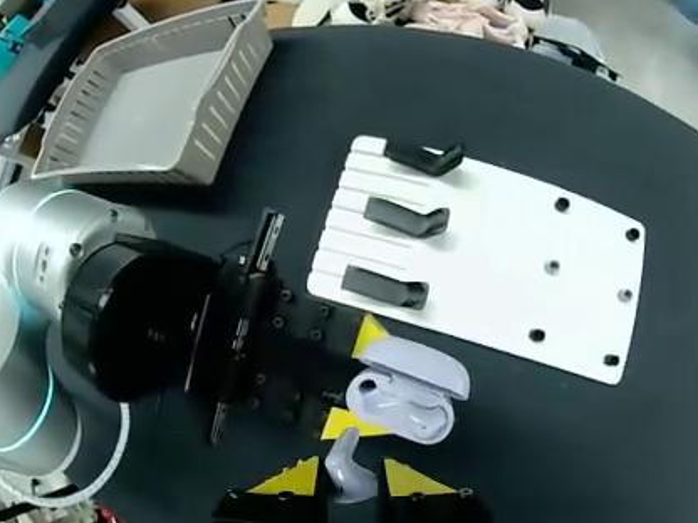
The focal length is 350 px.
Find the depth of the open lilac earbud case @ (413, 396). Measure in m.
0.142 m

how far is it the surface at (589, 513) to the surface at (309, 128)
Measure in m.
0.486 m

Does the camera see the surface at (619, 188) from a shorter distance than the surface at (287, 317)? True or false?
False

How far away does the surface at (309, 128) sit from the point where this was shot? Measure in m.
0.355 m

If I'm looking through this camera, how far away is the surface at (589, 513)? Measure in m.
0.216 m

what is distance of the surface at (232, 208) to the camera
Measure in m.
0.353 m

